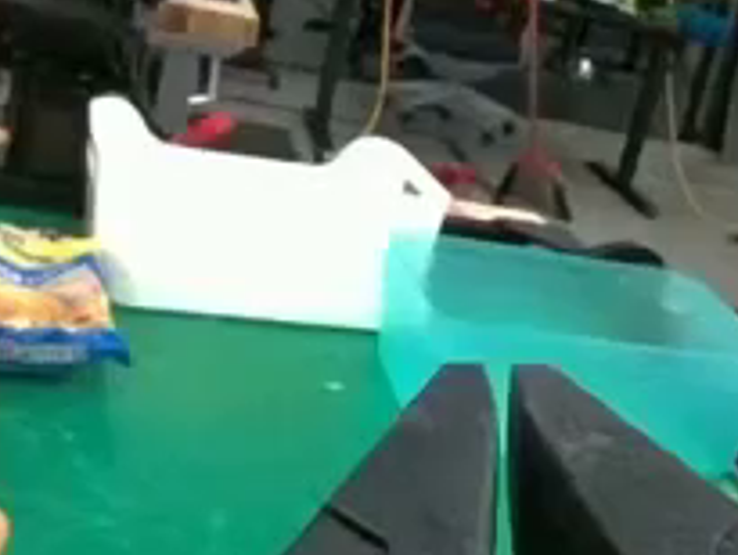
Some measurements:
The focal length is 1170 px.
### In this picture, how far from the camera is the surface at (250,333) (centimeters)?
The surface at (250,333) sits about 62.8 centimeters away.

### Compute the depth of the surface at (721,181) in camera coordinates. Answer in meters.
Roughly 5.450 meters.

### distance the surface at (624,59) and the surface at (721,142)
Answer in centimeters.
76.8 centimeters

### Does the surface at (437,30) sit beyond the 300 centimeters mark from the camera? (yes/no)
yes

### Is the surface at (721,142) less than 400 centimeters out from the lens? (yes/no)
no

